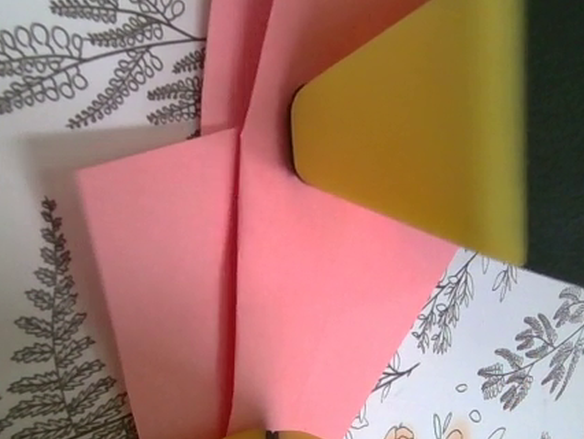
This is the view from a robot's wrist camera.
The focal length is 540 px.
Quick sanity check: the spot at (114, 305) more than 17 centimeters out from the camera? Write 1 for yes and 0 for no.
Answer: 0
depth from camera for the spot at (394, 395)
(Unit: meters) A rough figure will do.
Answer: 0.12 meters
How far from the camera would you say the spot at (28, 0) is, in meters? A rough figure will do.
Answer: 0.07 meters
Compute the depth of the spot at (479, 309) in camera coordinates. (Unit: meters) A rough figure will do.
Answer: 0.15 meters
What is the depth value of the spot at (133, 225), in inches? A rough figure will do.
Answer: 3 inches
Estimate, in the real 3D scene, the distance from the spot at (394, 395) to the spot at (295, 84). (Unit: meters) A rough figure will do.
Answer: 0.07 meters
